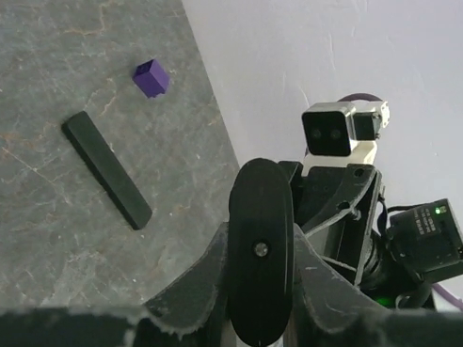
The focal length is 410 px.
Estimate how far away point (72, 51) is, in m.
0.478
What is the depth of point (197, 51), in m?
0.789
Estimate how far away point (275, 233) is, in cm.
9.5
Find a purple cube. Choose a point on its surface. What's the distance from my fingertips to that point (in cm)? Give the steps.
Where the fingertips would meet: pixel (261, 230), depth ≈ 14.9 cm
Purple cube: pixel (151, 77), depth ≈ 56.8 cm
Ahead = object depth - fingertip depth = 56.8 - 14.9 = 41.9 cm
Right of the fingertips ≈ -16.1 cm
Down from the fingertips ≈ -16.2 cm
Straight-line distance = √(ahead² + right² + down²) = √(41.9² + (-16.1)² + (-16.2)²) = 47.7 cm
